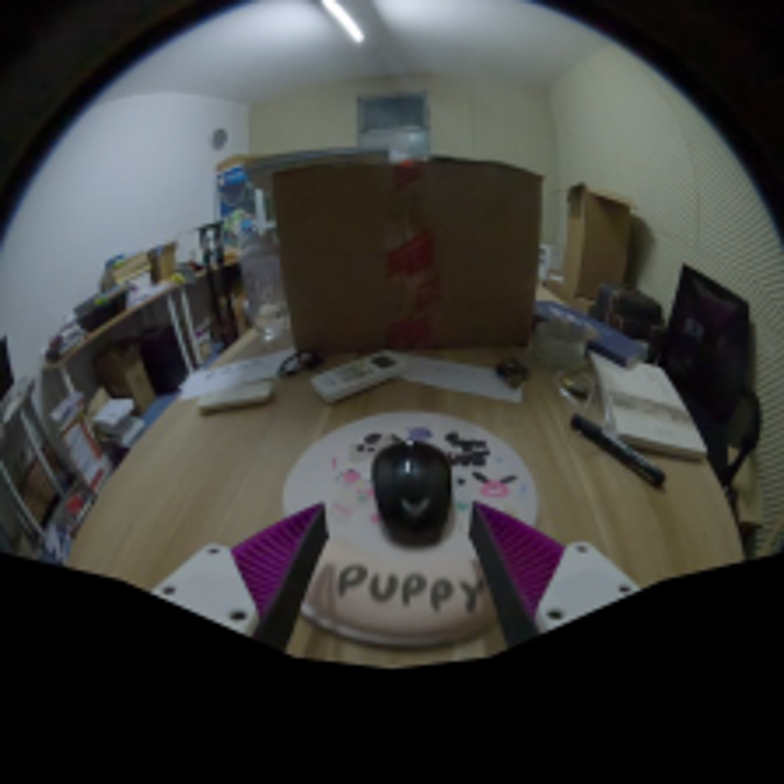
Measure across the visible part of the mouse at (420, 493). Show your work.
Real size ≈ 5.7 cm
Opposite edges: (376, 493), (449, 493)
Size in pixels = 449 − 376 = 73 px
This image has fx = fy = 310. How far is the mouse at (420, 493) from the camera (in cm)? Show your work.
Distance from the camera = focal length × real size / size in pixels = 310 × 5.7 / 73 = 24.2 cm
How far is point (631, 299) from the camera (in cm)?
125.0
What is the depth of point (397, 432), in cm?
33.3
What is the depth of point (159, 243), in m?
1.938
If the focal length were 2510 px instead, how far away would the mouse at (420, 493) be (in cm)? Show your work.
Distance from the camera = focal length × real size / size in pixels = 2510 × 5.7 / 73 = 196.0 cm
